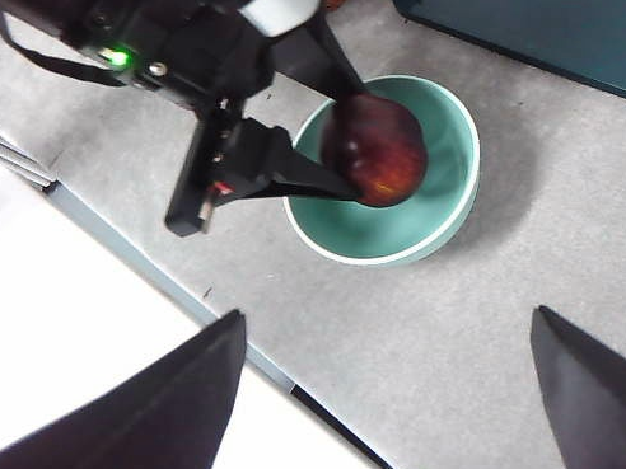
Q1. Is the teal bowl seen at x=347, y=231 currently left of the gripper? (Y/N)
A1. Y

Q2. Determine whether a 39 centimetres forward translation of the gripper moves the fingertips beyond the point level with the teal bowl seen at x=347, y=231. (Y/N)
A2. Y

